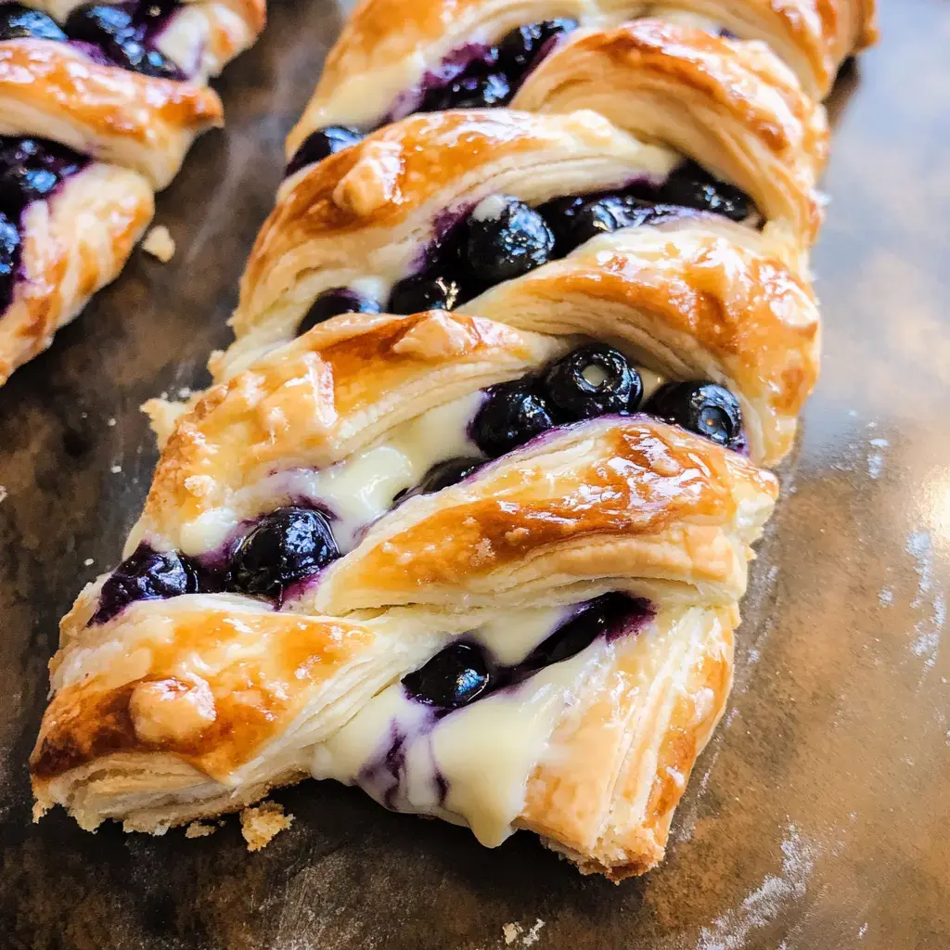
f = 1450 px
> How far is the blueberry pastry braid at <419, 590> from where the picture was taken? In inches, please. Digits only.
7.5
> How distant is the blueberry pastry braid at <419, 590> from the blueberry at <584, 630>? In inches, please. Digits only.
0.9
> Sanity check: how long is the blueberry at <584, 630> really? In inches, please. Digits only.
0.7
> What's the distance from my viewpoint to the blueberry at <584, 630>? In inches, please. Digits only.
7.7
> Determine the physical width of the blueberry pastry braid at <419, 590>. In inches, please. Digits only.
3.9
